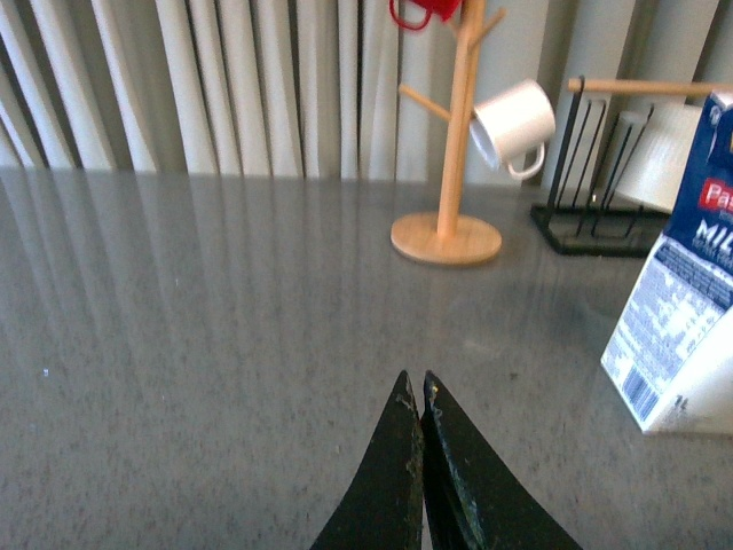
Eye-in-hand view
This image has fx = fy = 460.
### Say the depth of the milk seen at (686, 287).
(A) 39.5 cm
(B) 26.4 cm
(B)

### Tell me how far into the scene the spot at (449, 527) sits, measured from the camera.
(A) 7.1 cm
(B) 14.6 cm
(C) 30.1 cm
(A)

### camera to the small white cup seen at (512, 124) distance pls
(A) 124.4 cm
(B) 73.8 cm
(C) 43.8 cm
(C)

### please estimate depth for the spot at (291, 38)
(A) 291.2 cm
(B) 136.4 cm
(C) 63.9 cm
(C)

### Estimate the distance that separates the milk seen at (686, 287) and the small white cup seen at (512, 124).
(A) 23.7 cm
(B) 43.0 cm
(A)

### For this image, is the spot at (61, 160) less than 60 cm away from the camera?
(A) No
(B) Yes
(A)

